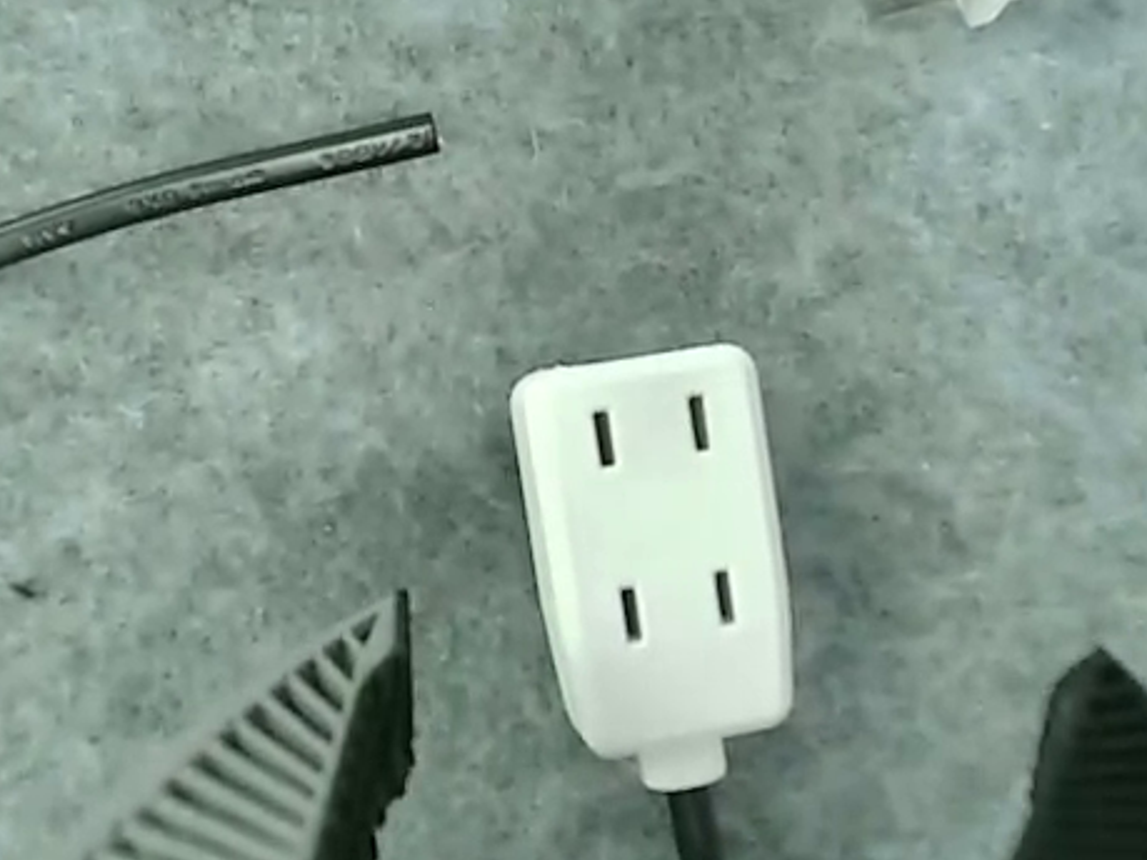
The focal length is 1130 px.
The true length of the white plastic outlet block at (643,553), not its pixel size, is 0.06 m.
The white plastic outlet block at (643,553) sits 0.14 m from the camera.
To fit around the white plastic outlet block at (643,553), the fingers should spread 0.03 m.
